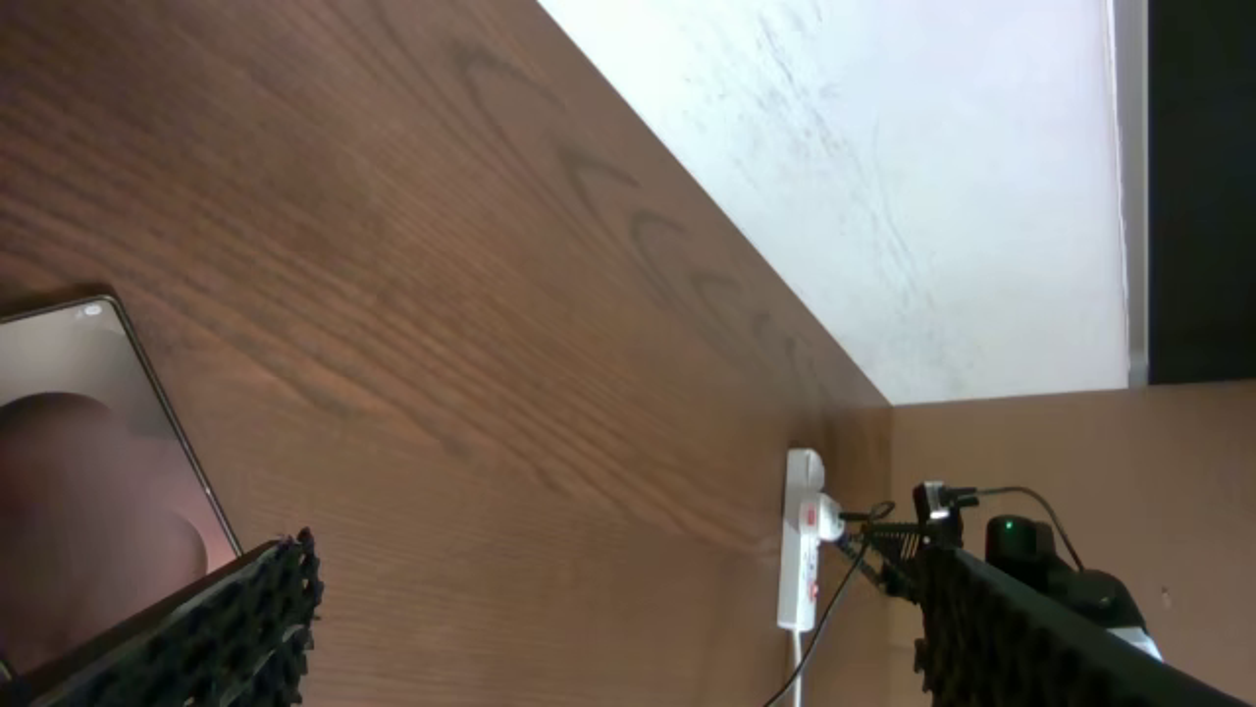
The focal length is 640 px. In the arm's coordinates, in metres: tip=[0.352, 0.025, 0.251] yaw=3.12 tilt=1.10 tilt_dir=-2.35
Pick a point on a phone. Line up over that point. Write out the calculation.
Phone: at (114, 531)
Going straight down, the gripper lands at: (89, 531)
Offset right in the image ≈ 0.008 m
Offset up in the image ≈ 0.000 m
Image right, in the arm's axes = (cos(yaw), sin(yaw)) = (cos(3.12), sin(3.12)) = (-1.000, 0.022)
Image up, in the arm's axes = (-sin(yaw), cos(yaw)) = (-0.022, -1.000)
Move = offset right × image right + offset up × image up = 0.008 × (-1.000, 0.022) + 0.000 × (-0.022, -1.000) = (-0.008, 0.000) m
Target = tip + move = (0.352, 0.025) + (-0.008, 0.000) = (0.344, 0.025) m
Distance to move = √((-0.008)² + 0.000²) = 0.008 m
Lined up to begin with (within 0.02 m)? 0.008 < 0.02, so yes
